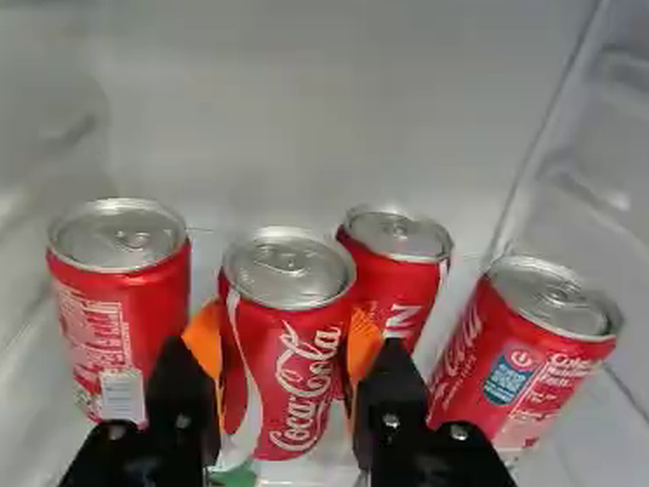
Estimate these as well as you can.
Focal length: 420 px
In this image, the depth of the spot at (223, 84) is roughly thirteen inches.
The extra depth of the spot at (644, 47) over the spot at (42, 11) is four inches.
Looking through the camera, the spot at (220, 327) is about six inches away.
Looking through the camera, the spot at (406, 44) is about thirteen inches away.
